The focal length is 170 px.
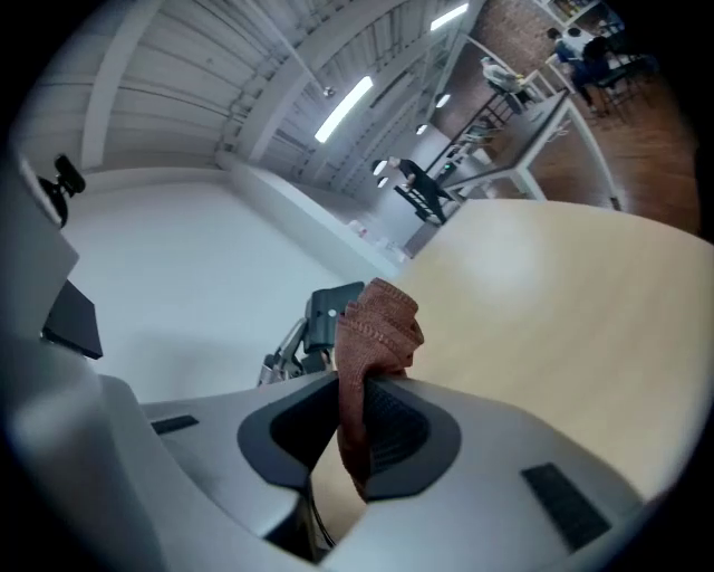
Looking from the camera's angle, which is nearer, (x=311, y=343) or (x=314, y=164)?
(x=311, y=343)

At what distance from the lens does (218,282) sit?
0.699 metres

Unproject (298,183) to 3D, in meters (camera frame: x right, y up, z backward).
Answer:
(-1.175, 2.114, -3.082)

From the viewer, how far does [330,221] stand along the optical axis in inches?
65.72

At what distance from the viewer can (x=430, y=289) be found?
0.538 meters

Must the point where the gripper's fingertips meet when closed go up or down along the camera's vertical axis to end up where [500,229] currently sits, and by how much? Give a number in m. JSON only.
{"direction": "up", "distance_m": 0.214}

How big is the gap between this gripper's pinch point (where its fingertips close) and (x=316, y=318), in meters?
0.193

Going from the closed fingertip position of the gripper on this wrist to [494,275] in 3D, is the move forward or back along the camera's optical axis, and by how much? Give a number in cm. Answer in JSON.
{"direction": "forward", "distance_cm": 21.5}

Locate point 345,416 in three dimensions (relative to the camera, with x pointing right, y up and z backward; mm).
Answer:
(-6, -84, -92)

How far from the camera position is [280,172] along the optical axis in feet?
8.714

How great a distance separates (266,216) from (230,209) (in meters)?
0.350

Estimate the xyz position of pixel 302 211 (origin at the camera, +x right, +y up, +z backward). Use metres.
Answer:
(-0.471, 0.669, -1.412)

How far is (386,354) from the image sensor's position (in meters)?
0.094

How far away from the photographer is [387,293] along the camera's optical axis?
10.4 centimetres

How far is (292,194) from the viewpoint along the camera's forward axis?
1554 mm

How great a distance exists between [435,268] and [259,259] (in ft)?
3.336

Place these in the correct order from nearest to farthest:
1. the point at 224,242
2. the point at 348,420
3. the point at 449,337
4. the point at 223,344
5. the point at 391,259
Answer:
the point at 348,420 → the point at 449,337 → the point at 223,344 → the point at 224,242 → the point at 391,259

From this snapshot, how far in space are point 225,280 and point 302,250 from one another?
770 millimetres

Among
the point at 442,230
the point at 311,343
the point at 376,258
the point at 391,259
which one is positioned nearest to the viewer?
the point at 311,343

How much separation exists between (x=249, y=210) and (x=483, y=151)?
1839mm

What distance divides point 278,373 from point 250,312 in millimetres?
587

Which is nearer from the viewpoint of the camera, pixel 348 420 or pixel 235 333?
pixel 348 420

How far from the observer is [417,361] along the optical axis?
14.66 inches

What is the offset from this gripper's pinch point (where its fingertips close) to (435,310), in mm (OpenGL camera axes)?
(234, -16, -339)

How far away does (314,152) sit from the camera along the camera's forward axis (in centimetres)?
297.7

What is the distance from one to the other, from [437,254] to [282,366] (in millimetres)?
671
